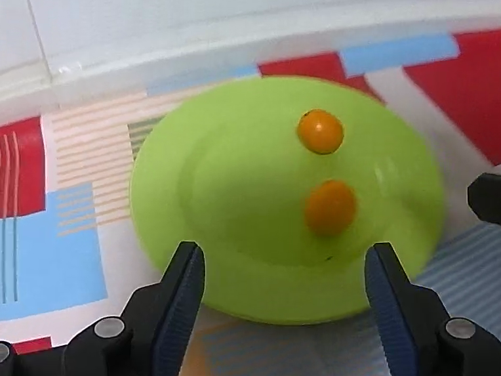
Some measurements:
How much jaw opening does the orange at [320, 128] require? Roughly is fine. Reply in plain English.
Answer:
Roughly 4 cm.
How far back from the lens is the green plate at [225, 176]? Roughly is fine. Reply in plain English.
Answer:
29 cm, roughly.
How much distance separates the camera from the orange at [320, 128]? Roughly is fine. Reply in plain English.
Answer:
Approximately 29 cm.
